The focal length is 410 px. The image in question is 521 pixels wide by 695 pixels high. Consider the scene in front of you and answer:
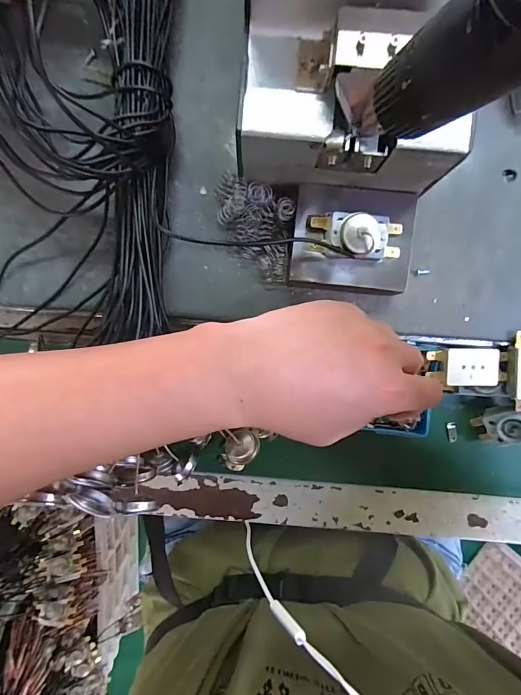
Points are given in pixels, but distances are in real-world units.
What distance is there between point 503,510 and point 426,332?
17.2cm

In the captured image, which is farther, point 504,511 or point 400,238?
point 504,511

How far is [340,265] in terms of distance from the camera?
28.5 cm

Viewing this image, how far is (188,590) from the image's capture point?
348 mm

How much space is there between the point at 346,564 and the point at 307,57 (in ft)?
1.183

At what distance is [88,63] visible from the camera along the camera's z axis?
0.303m

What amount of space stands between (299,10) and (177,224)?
14.3 centimetres

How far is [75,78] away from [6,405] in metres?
0.262

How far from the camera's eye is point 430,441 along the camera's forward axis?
0.352 metres

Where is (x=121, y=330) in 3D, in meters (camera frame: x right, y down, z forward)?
(-0.100, -0.011, 0.287)

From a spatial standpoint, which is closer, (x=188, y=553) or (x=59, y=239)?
(x=59, y=239)

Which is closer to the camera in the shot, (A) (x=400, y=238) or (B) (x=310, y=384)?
(B) (x=310, y=384)

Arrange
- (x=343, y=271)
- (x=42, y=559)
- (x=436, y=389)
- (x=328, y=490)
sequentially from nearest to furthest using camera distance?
(x=436, y=389), (x=343, y=271), (x=328, y=490), (x=42, y=559)

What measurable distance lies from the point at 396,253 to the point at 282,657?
10.51 inches

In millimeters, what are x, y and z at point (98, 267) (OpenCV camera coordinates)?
(-123, -59, 303)

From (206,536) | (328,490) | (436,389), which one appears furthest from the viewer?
(206,536)

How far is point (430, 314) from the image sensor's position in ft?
1.032

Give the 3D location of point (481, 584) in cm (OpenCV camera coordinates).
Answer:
(53.5, 58.0, 99.1)

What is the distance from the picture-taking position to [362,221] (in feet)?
0.873

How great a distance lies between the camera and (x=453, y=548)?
0.459 m

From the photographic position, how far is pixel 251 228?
295 mm

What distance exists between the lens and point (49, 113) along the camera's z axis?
298mm

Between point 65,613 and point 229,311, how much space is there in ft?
1.865
